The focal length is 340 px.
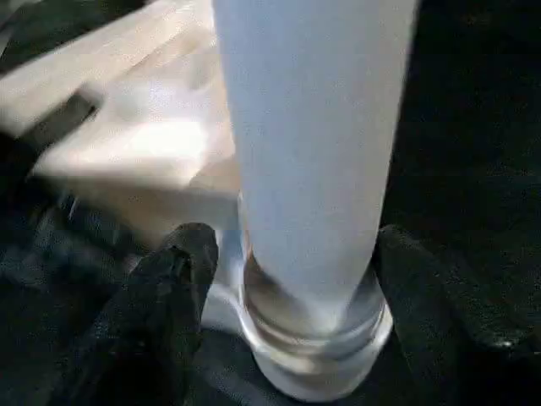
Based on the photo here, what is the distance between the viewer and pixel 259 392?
0.149 m

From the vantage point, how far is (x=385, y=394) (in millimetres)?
142

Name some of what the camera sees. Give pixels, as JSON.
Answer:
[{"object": "socket", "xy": [317, 355]}]

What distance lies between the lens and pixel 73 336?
184mm

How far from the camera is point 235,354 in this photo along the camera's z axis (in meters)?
0.164
